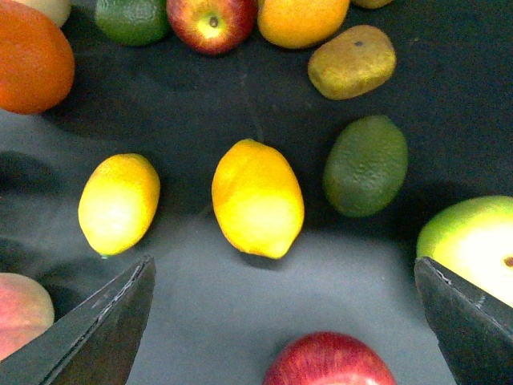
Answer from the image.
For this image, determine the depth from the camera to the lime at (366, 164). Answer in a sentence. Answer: In camera coordinates, the lime at (366, 164) has a depth of 21.5 centimetres.
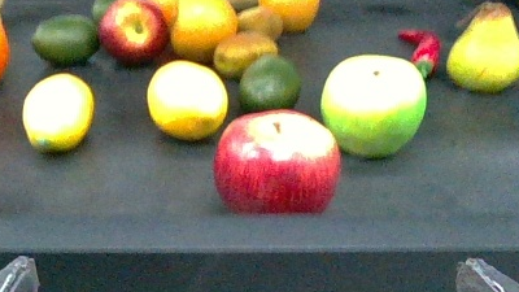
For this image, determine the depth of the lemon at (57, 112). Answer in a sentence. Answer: In camera coordinates, the lemon at (57, 112) has a depth of 43.9 centimetres.
